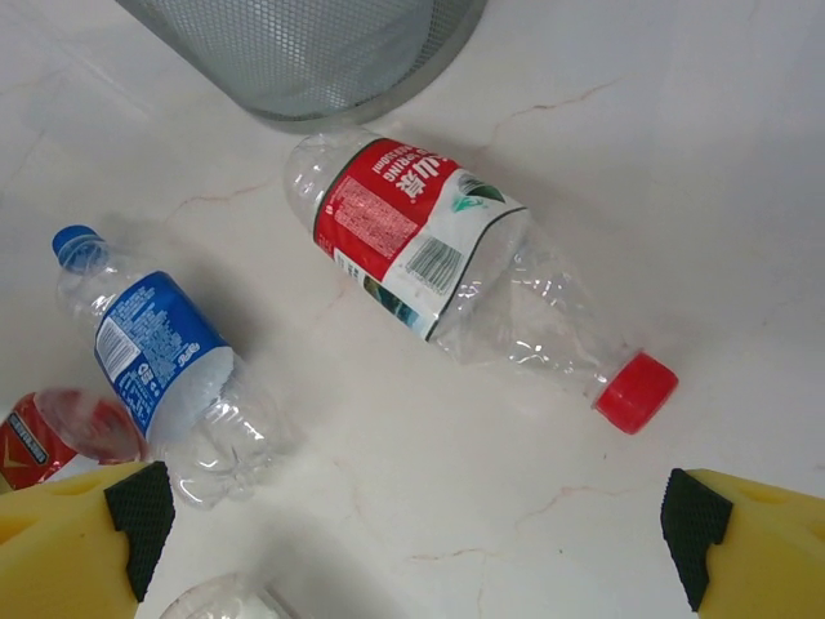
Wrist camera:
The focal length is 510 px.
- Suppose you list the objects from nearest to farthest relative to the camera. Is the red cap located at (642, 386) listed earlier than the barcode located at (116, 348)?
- Yes.
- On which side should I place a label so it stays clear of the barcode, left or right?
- Right.
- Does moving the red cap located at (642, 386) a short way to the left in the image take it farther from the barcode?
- No.
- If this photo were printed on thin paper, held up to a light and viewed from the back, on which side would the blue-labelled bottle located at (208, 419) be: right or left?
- Right.
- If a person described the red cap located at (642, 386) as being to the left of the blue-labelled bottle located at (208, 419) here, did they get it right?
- No.
